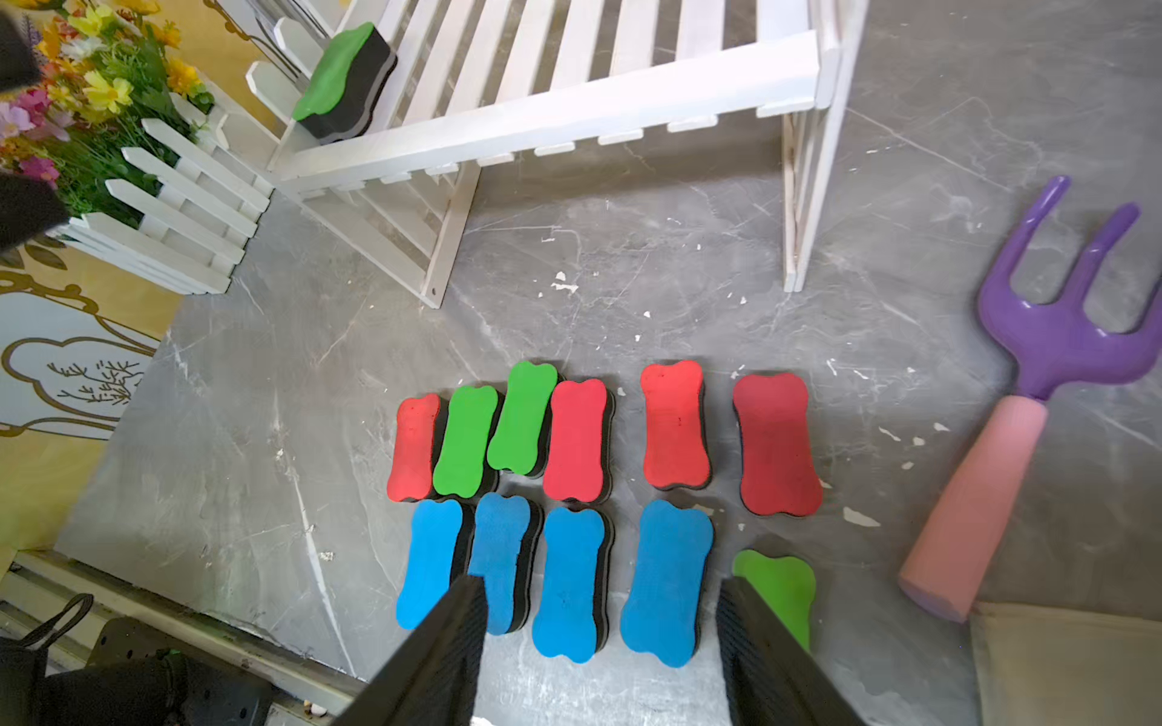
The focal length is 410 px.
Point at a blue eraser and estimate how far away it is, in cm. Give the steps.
Location: (659, 616)
Edges: (633, 577), (700, 590)
Size in pixels = √((700 − 633)² + (590 − 577)²) = 68 px
Real size ≈ 3.4 cm
Distance = focal length × real size ÷ size in pixels = 410 × 3.4 ÷ 68 = 20.5 cm
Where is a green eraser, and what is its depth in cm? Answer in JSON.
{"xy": [518, 440], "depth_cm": 26.7}
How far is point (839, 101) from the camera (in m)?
0.15
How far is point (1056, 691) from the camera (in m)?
0.17
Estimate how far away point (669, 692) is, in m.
0.21
